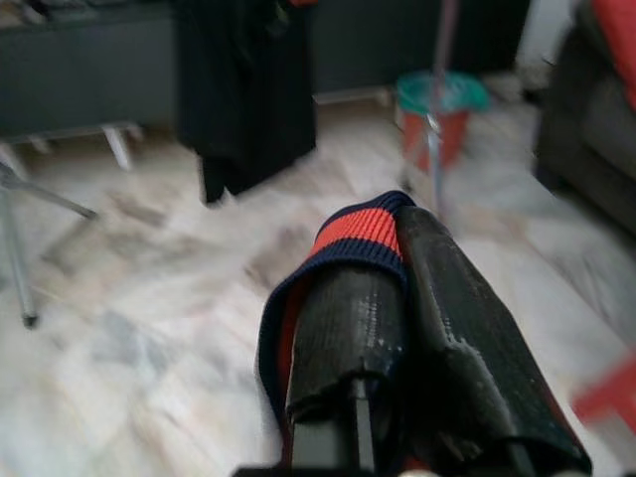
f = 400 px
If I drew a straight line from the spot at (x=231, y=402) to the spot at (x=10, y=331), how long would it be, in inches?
Roughly 24.2 inches.

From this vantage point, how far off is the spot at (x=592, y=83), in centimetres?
Roughly 101.8 centimetres.

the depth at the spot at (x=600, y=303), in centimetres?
Roughly 95.9 centimetres.

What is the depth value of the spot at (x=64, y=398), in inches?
Roughly 33.9 inches.

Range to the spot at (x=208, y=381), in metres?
Roughly 0.874 metres.

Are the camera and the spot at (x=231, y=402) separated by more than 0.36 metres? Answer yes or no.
Yes.

